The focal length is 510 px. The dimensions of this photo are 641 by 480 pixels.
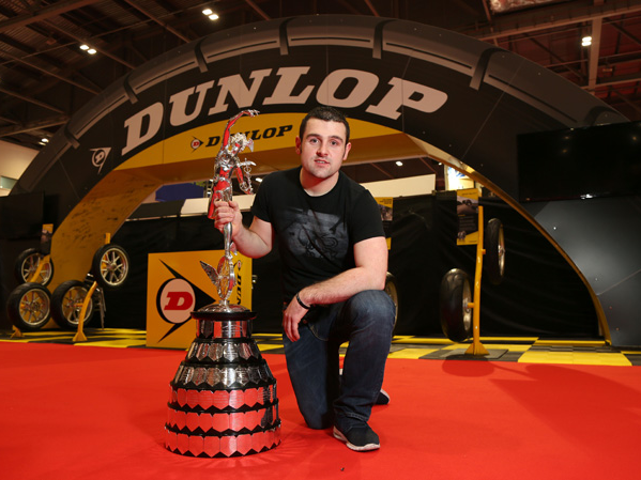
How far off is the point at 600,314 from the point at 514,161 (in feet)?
4.74

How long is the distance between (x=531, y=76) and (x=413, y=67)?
0.97 meters

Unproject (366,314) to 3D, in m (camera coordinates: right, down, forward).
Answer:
(0.12, 0.20, 1.37)

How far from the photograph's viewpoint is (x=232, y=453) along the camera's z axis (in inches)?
49.8

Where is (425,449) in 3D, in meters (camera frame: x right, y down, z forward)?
(0.27, 0.55, 1.32)

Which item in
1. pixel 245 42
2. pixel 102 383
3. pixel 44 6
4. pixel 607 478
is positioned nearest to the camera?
pixel 607 478

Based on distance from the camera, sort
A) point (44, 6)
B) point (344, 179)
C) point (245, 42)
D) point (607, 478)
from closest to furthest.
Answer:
point (607, 478) → point (344, 179) → point (245, 42) → point (44, 6)

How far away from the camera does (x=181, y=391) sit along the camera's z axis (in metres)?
1.30

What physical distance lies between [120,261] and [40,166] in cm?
202

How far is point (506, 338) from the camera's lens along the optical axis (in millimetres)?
5209

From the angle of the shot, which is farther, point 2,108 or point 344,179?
point 2,108

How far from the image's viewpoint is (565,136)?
4045mm

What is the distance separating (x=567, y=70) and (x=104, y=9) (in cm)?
819

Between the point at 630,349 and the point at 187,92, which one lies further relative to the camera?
the point at 187,92

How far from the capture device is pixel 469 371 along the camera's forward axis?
2819 millimetres

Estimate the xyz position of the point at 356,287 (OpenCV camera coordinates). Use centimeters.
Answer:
(10, 13, 140)

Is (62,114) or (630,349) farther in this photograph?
(62,114)

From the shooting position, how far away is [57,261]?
6.08 meters

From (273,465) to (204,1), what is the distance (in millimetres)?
8289

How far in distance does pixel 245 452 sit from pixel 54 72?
421 inches

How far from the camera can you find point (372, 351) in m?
1.36

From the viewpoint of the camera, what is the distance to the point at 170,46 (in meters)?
9.19

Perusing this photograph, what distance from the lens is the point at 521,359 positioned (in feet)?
10.9
